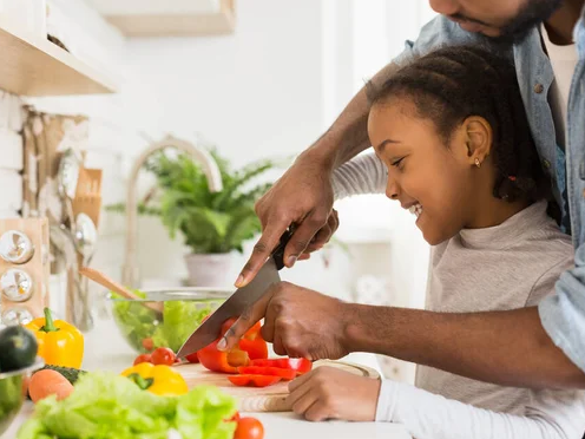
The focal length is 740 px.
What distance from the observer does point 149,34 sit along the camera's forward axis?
312 cm

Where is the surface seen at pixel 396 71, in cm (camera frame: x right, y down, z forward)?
(20, -29, 147)

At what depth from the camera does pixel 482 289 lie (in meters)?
1.25

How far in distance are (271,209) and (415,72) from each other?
0.36 meters

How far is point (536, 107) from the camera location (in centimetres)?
129

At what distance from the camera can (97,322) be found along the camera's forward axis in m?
2.06

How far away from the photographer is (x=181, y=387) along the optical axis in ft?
3.13

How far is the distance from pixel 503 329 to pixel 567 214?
1.28ft

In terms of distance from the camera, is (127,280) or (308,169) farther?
(127,280)

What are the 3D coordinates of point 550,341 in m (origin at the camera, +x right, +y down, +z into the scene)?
(0.33, 0.16, 0.96)

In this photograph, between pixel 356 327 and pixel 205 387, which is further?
pixel 356 327

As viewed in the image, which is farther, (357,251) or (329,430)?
(357,251)

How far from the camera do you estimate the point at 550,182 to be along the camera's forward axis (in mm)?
1316

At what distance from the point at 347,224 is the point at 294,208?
1809 millimetres

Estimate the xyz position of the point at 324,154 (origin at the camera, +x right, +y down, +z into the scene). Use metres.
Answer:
(0.07, -0.13, 1.52)

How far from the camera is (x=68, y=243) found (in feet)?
5.94

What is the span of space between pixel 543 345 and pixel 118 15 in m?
2.24

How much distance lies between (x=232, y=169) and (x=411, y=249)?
81cm

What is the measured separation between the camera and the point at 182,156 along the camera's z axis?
9.81ft

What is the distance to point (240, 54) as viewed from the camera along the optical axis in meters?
3.14

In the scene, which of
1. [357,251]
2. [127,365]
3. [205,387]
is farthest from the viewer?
[357,251]

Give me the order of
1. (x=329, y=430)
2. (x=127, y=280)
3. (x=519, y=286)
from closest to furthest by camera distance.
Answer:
(x=329, y=430) → (x=519, y=286) → (x=127, y=280)

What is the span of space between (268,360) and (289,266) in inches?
6.9
